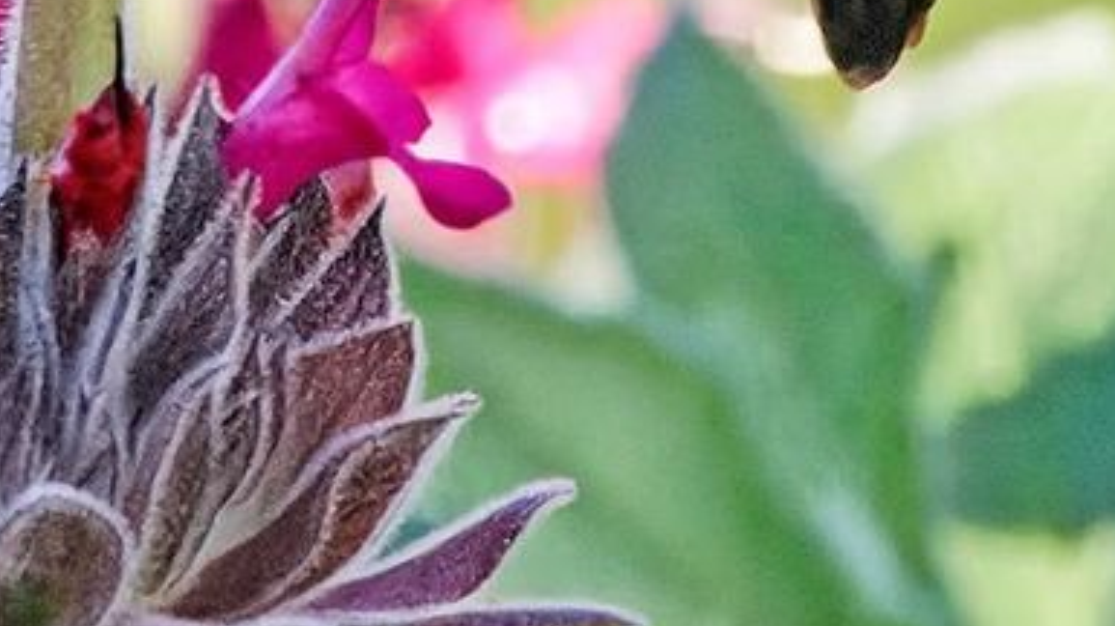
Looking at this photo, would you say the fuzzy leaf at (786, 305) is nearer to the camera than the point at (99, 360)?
No
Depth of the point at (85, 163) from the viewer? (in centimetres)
37.6 cm
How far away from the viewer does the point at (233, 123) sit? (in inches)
15.4 in
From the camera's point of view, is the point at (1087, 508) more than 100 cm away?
No
